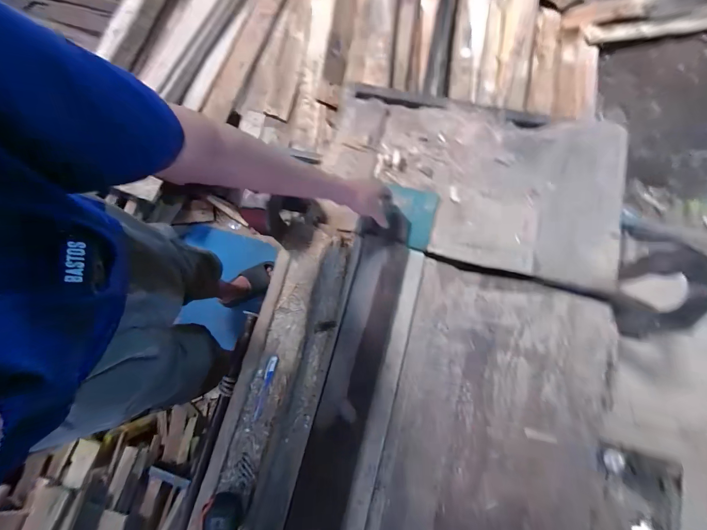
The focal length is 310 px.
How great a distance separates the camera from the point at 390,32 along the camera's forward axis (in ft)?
3.72

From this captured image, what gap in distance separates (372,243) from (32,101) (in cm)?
51.6

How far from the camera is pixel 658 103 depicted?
155.7 cm

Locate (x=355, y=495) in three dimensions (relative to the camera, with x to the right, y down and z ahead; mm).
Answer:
(5, 439, 587)

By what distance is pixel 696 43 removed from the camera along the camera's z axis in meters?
1.57

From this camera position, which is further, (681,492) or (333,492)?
(681,492)

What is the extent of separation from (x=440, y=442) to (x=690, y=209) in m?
1.74

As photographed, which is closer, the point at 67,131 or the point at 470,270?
the point at 67,131

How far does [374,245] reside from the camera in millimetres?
655

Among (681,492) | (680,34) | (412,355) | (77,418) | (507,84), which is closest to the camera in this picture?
(77,418)

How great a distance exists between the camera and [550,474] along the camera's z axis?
0.63 meters

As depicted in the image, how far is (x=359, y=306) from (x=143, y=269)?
417mm

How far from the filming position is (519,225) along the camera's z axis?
702 millimetres

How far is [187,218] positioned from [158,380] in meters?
0.90

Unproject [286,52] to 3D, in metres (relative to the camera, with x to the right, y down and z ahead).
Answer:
(-0.257, -0.821, 1.196)

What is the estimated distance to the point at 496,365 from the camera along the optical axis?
0.63 meters

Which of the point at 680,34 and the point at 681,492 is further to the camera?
the point at 680,34

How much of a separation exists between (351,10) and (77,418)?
1.42 meters

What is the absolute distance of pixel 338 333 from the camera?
624 millimetres

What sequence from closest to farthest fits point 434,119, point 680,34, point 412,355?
point 412,355
point 434,119
point 680,34

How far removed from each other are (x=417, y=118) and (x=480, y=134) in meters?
0.16

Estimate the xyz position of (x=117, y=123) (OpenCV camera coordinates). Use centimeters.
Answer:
(-20.0, -12.1, 26.2)

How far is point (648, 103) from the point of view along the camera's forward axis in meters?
1.56
